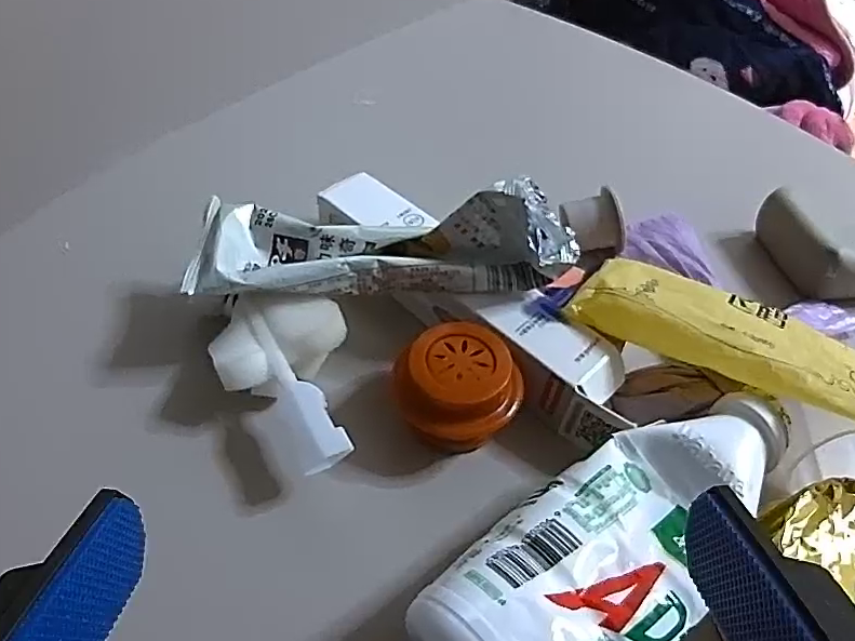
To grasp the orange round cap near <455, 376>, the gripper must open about 42 millimeters.
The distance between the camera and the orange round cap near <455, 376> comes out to 216 millimeters.
